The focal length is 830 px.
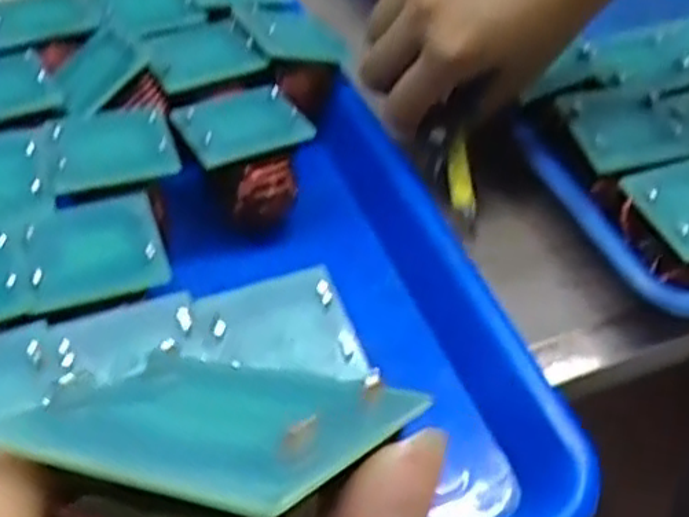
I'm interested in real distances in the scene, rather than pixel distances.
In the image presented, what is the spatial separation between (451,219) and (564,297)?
66 millimetres

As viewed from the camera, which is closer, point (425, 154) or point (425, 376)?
point (425, 376)

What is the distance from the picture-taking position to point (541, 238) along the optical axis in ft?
1.235

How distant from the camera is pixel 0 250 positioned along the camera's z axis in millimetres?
287

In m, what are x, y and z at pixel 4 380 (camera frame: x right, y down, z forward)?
(-0.103, 0.037, 0.253)

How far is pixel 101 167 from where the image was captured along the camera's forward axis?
321 mm

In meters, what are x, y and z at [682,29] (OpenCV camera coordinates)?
(0.175, -0.119, 0.429)

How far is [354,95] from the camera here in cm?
40.0

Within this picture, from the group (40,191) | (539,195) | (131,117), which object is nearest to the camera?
(40,191)

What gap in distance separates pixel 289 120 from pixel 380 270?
0.073m

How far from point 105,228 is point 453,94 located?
0.157 metres

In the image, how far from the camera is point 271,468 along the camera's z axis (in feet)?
0.318

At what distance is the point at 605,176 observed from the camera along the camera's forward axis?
1.163ft

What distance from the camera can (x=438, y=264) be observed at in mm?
335

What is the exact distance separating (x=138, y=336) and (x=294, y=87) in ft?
0.526

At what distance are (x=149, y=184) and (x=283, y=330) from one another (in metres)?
0.087

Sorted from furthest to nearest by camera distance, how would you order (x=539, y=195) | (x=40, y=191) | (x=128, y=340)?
(x=539, y=195) → (x=40, y=191) → (x=128, y=340)

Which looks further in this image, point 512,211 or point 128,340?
point 512,211

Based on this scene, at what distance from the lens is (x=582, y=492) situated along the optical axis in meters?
0.259

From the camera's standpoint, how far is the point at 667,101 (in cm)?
38.6

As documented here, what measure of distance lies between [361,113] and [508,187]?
0.077m

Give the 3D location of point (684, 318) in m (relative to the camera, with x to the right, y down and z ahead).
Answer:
(0.134, 0.024, 0.327)

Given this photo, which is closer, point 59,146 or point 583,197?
point 59,146
